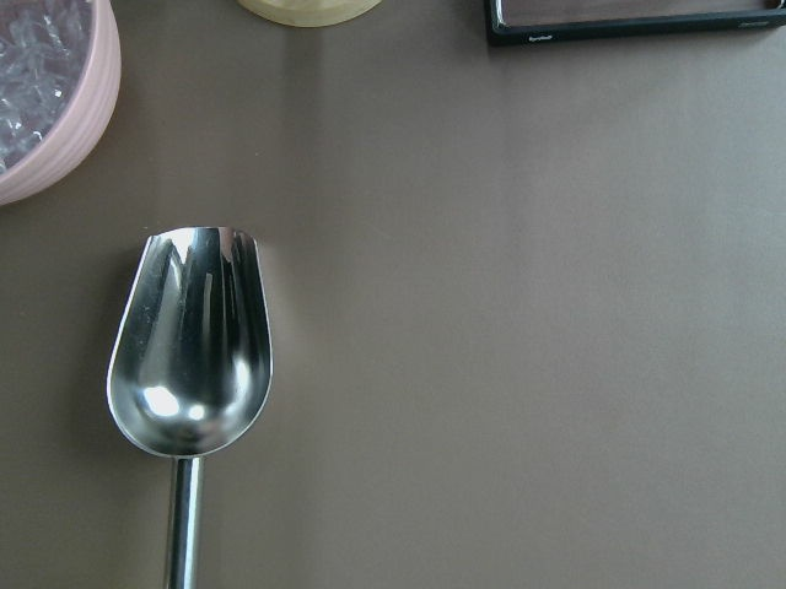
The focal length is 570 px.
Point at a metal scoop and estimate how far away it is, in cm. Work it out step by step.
Position in the image: (192, 362)
Edges: (107, 383), (252, 423)
Size in pixels = √((252 - 107)² + (423 - 383)²) = 150 px
Real size ≈ 9.1 cm
Distance from the camera = focal length · real size / size in pixels = 570 · 9.1 / 150 = 34.6 cm
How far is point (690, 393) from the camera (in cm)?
38.2
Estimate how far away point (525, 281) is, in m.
0.387
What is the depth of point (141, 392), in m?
0.348
